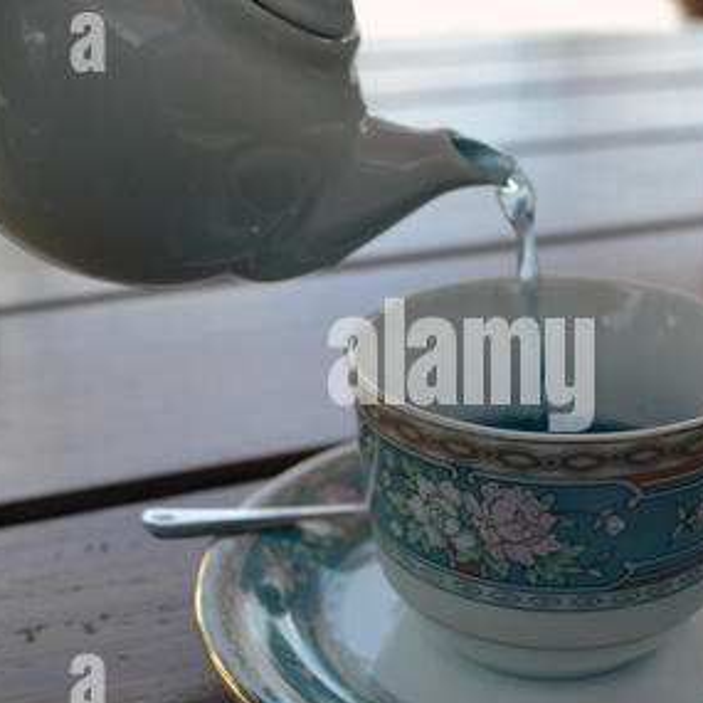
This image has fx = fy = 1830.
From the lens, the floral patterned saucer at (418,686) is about 37cm away.
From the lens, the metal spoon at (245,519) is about 41cm away.
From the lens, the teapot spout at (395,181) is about 39cm away.
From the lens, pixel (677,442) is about 36cm away.
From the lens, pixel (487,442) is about 36cm away.
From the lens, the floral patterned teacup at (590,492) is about 36cm away.
